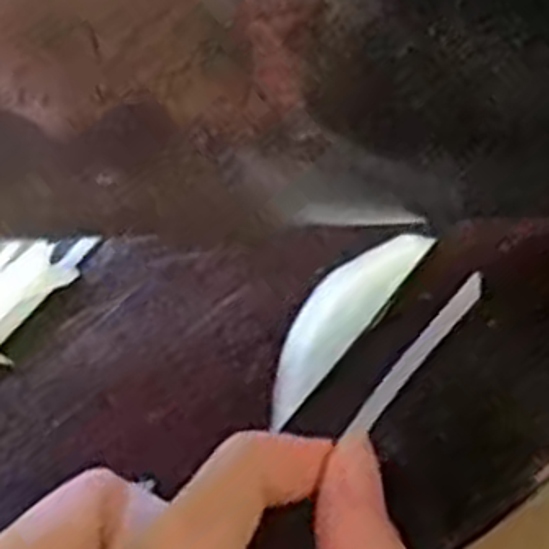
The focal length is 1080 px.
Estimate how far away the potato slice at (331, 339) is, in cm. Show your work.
Edges: (434, 238), (269, 427)
True size ≈ 4.9 cm
Size in the image = √((434 - 269)² + (427 - 238)²) = 251 px
Depth = focal length · true size / size in the image = 1080 · 4.9 / 251 = 21.1 cm
